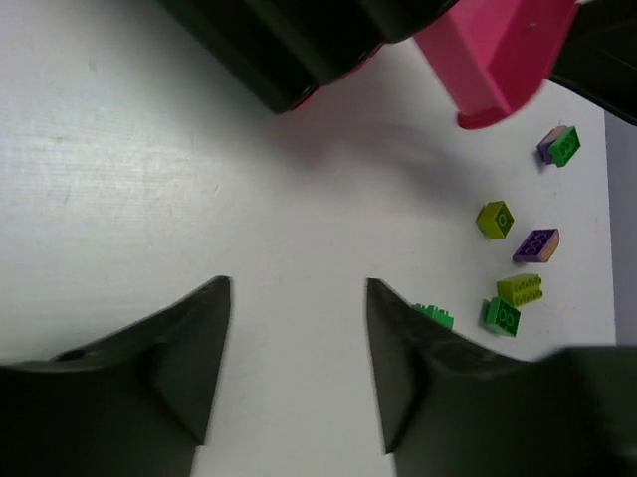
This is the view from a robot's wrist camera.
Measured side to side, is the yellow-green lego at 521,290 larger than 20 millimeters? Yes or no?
yes
